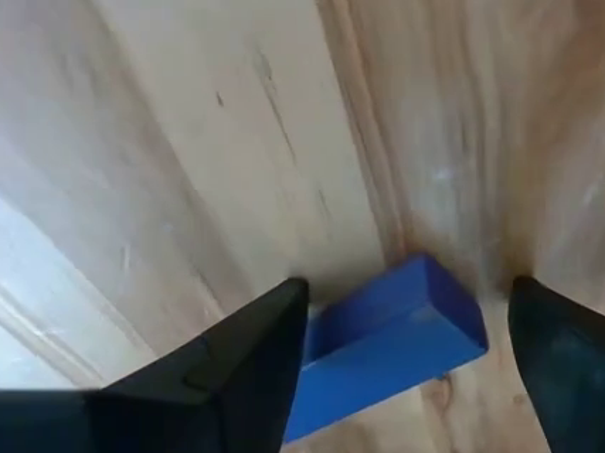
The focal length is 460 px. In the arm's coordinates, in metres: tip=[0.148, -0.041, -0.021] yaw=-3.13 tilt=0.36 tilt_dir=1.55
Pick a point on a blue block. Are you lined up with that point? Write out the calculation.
Blue block: at (387, 344)
Going straight down, the gripper lands at: (410, 301)
Gap right in the picture ≈ -0.006 m
Gap up in the picture ≈ 0.004 m
Picture right, in the arm's axes = (cos(yaw), sin(yaw)) = (cos(-3.13), sin(-3.13)) = (-1.000, -0.012)
Picture up, in the arm's axes = (-sin(yaw), cos(yaw)) = (0.012, -1.000)
Move = gap right × picture right + gap up × picture up = -0.006 × (-1.000, -0.012) + 0.004 × (0.012, -1.000) = (0.006, -0.004) m
Target = tip + move = (0.148, -0.041) + (0.006, -0.004) = (0.154, -0.045) m
Distance to move = √(0.006² + (-0.004)²) = 0.007 m
Lined up (within 0.02 m)? 0.007 < 0.02, so yes
